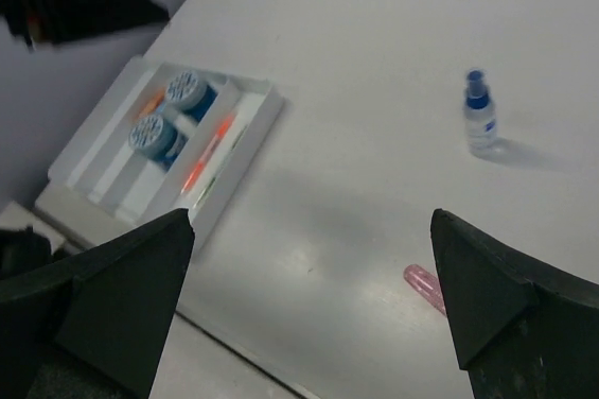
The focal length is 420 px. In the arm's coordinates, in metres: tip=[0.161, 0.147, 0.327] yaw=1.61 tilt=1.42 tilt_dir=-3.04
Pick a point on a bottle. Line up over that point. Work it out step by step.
Bottle: pixel (478, 108)
Going straight down, the gripper lands at: (443, 341)
Gap right in the picture ≈ 0.074 m
Gap up in the picture ≈ 0.194 m
Picture right, in the arm's axes = (cos(yaw), sin(yaw)) = (cos(1.61), sin(1.61)) = (-0.039, 0.999)
Picture up, in the arm's axes = (-sin(yaw), cos(yaw)) = (-0.999, -0.039)
Move = gap right × picture right + gap up × picture up = 0.074 × (-0.039, 0.999) + 0.194 × (-0.999, -0.039) = (-0.197, 0.066) m
Target = tip + move = (0.161, 0.147) + (-0.197, 0.066) = (-0.036, 0.213) m
Length of the move = √((-0.197)² + 0.066²) = 0.208 m
Lined up before the move (within 0.02 m)? 0.208 ≥ 0.02, so no
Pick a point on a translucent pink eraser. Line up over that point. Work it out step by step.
Translucent pink eraser: pixel (424, 281)
Going straight down, the gripper lands at: (443, 341)
Gap right in the picture ≈ -0.011 m
Gap up in the picture ≈ 0.056 m
Picture right, in the arm's axes = (cos(yaw), sin(yaw)) = (cos(1.61), sin(1.61)) = (-0.039, 0.999)
Picture up, in the arm's axes = (-sin(yaw), cos(yaw)) = (-0.999, -0.039)
Move = gap right × picture right + gap up × picture up = -0.011 × (-0.039, 0.999) + 0.056 × (-0.999, -0.039) = (-0.056, -0.013) m
Target = tip + move = (0.161, 0.147) + (-0.056, -0.013) = (0.105, 0.134) m
Length of the move = √((-0.056)² + (-0.013)²) = 0.057 m
Lined up before the move (within 0.02 m)? 0.057 ≥ 0.02, so no
